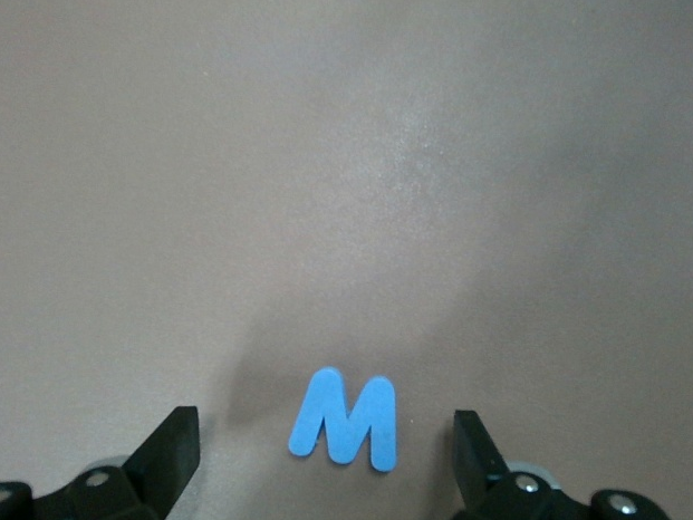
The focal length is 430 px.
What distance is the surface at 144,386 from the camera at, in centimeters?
16.4 cm
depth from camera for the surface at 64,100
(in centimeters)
18.3 cm
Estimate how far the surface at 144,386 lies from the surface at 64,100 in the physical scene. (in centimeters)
12.4 cm
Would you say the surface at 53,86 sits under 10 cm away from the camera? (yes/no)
no
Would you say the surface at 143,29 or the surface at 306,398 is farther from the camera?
the surface at 143,29
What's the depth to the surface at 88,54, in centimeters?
18.5 cm
